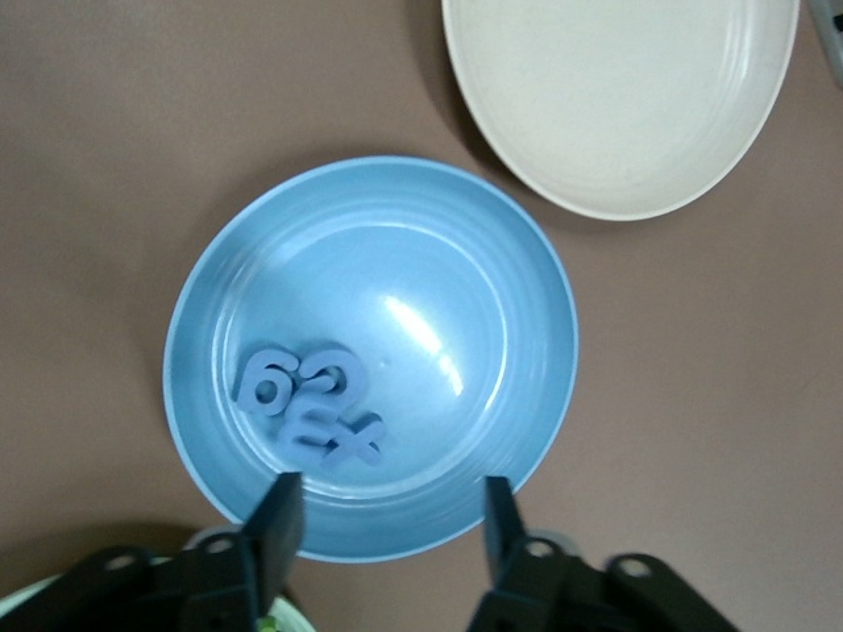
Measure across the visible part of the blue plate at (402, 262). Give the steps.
Physical size: about 19.5 cm
Edges: (194, 269), (549, 446)
Size in the image = sqrt((549 - 194)^2 + (446 - 269)^2) = 397 px
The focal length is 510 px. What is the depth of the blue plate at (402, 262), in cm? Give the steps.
Depth = focal length * physical size / size in the image = 510 * 19.5 / 397 = 25.1 cm
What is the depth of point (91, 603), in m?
0.10
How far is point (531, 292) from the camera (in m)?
0.27
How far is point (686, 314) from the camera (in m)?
0.32
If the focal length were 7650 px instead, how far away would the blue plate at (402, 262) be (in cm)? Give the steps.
Depth = focal length * physical size / size in the image = 7650 * 19.5 / 397 = 375.8 cm
